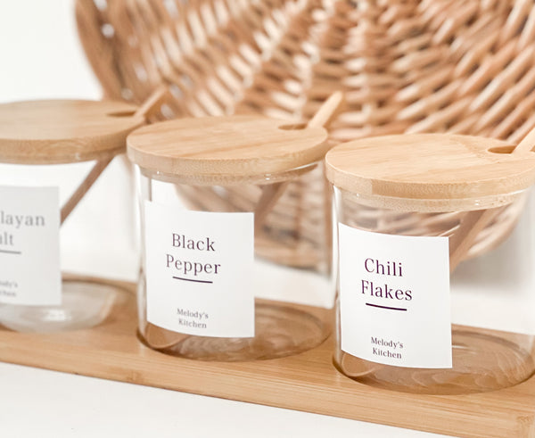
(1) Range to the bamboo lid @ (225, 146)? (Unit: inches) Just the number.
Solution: 21.8
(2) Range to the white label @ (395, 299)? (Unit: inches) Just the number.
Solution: 20.3
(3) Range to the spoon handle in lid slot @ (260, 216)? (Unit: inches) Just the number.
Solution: 23.1
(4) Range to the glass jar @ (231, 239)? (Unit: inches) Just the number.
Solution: 21.4
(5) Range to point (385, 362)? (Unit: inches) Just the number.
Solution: 20.7
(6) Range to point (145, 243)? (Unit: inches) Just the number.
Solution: 22.4
